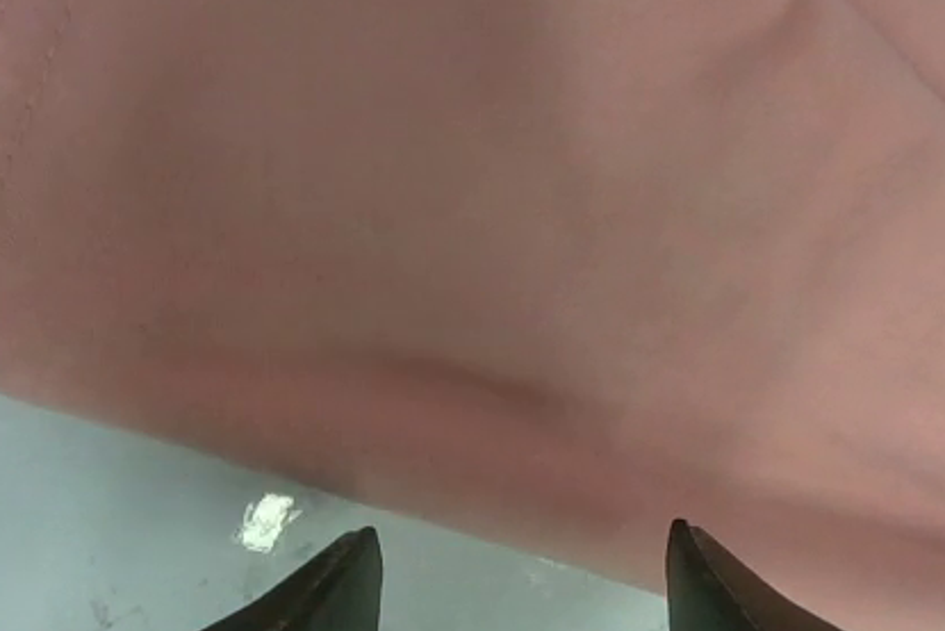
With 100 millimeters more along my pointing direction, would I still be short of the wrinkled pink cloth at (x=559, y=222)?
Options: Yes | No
No
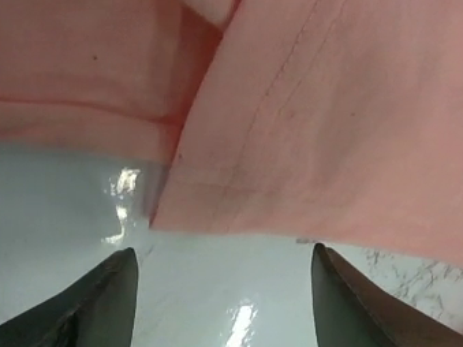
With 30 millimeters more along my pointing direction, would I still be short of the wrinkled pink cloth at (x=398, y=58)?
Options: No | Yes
Yes
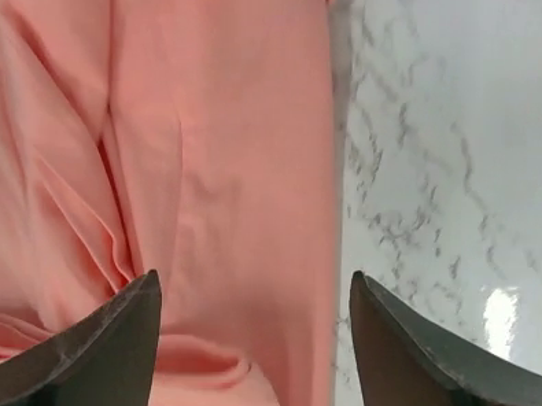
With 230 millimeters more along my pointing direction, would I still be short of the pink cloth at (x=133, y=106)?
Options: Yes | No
No
